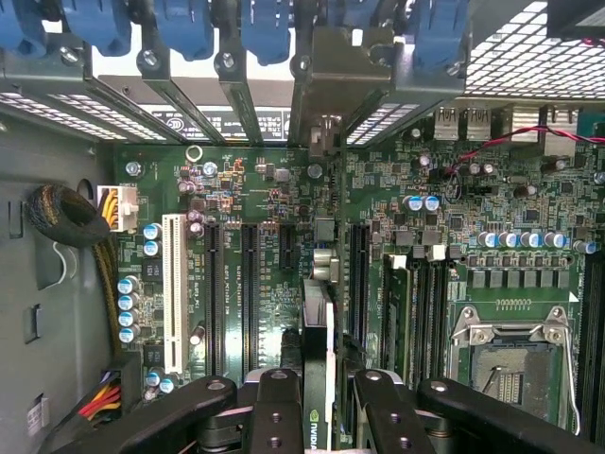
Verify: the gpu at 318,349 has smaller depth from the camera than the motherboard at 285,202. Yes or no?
yes
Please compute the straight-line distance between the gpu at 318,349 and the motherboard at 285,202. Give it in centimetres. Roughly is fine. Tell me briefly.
The distance from the gpu at 318,349 to the motherboard at 285,202 is 10 centimetres.
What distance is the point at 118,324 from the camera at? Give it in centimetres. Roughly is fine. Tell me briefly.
The point at 118,324 is at a depth of 21 centimetres.
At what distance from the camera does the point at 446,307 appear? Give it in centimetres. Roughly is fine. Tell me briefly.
In camera coordinates, the point at 446,307 has a depth of 22 centimetres.
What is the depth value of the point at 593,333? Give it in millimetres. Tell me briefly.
The point at 593,333 has a depth from the camera of 224 millimetres.
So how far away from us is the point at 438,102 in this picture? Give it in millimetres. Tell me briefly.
The point at 438,102 sits 112 millimetres from the camera.
